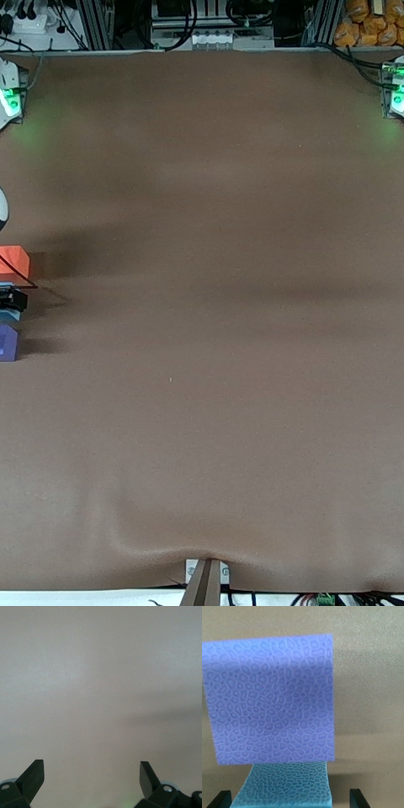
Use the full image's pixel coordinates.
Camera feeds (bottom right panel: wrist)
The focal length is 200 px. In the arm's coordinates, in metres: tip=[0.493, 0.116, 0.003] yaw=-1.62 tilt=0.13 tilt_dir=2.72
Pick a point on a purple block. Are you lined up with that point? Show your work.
Purple block: pixel (267, 701)
Spot straight below the gripper: (291, 796)
Gap right in the image ≈ -0.003 m
Gap up in the image ≈ 0.084 m
Image right, in the arm's axes = (cos(yaw), sin(yaw)) = (cos(-1.62), sin(-1.62)) = (-0.049, -0.999)
Image up, in the arm's axes = (-sin(yaw), cos(yaw)) = (0.999, -0.049)
Move = gap right × image right + gap up × image up = -0.003 × (-0.049, -0.999) + 0.084 × (0.999, -0.049) = (0.084, -0.001) m
New position = tip + move = (0.493, 0.116) + (0.084, -0.001) = (0.577, 0.115) m
Distance to move = √(0.084² + (-0.001)²) = 0.084 m
Lined up (within 0.02 m)? 0.084 ≥ 0.02, so no
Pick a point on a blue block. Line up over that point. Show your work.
Blue block: pixel (282, 806)
Spot straight below the gripper: (291, 796)
Gap right in the image ≈ 0.002 m
Gap up in the image ≈ 0.026 m, ignoring height (the point only appears below the landing spot because of the viewpoint)
Image right, in the arm's axes = (cos(yaw), sin(yaw)) = (cos(-1.62), sin(-1.62)) = (-0.049, -0.999)
Image up, in the arm's axes = (-sin(yaw), cos(yaw)) = (0.999, -0.049)
Move = gap right × image right + gap up × image up = 0.002 × (-0.049, -0.999) + 0.026 × (0.999, -0.049) = (0.026, -0.003) m
New position = tip + move = (0.493, 0.116) + (0.026, -0.003) = (0.519, 0.113) m
Distance to move = √(0.026² + (-0.003)²) = 0.026 m
Lined up to begin with (within 0.02 m)? 0.026 ≥ 0.02, so no
